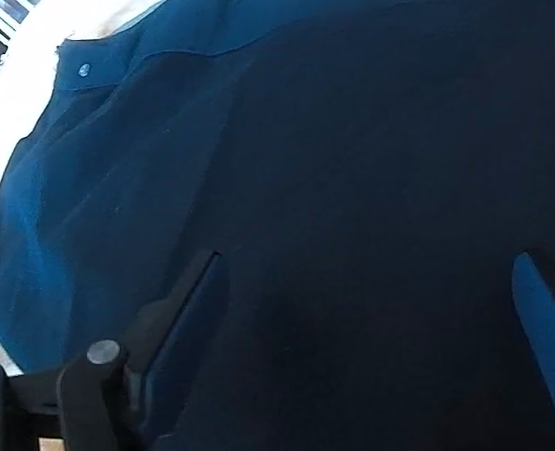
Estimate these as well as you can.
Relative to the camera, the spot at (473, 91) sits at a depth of 15 cm.
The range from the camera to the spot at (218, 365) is 17 cm.
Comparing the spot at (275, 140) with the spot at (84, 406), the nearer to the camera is the spot at (84, 406).
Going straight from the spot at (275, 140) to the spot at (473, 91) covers 8 cm.
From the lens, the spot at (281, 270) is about 17 cm away.
